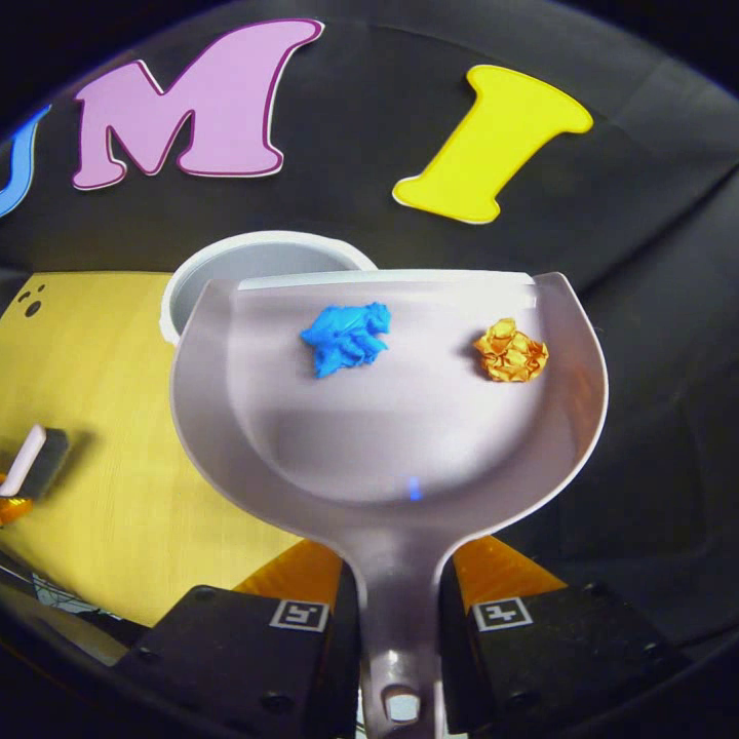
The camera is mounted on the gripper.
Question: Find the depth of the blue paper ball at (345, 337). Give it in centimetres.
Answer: 17.6 cm.

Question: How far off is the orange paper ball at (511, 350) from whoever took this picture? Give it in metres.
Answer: 0.172 m.

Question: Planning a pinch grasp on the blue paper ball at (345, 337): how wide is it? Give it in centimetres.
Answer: 4.8 cm.

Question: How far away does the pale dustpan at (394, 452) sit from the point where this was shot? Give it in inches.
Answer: 6.6 in.

